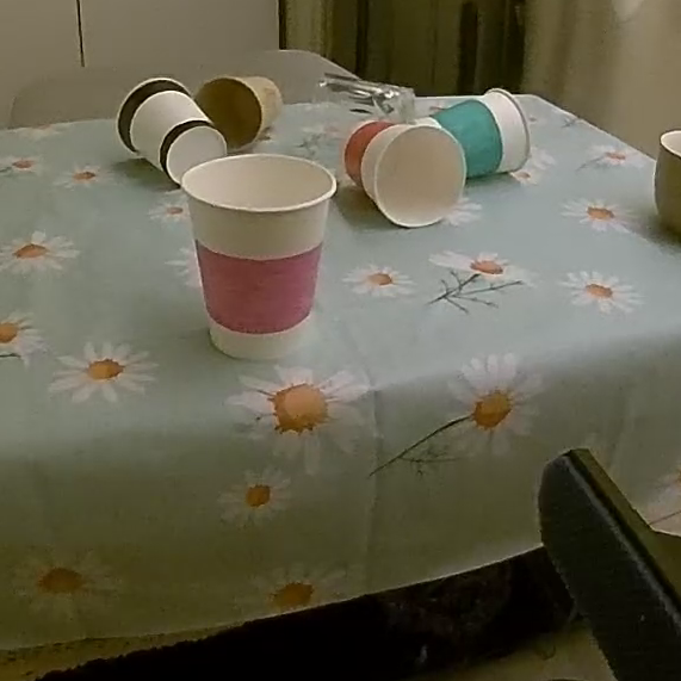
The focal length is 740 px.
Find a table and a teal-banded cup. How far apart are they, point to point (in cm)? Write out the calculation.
Table: pixel (484, 506), depth ~ 39.7 cm
Teal-banded cup: pixel (478, 134), depth ~ 57.1 cm
Difference in the image plane ~ 24.8 cm
Depth difference = 57.1 - 39.7 = 17.4 cm
Straight-line distance = sqrt(difference in the image plane**2 + depth difference**2) = sqrt(24.8**2 + 17.4**2) = 30.3 cm
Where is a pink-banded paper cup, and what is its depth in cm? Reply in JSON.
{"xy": [258, 253], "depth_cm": 34.6}
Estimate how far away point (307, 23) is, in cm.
172.0
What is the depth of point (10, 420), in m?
0.338
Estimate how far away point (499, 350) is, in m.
0.383
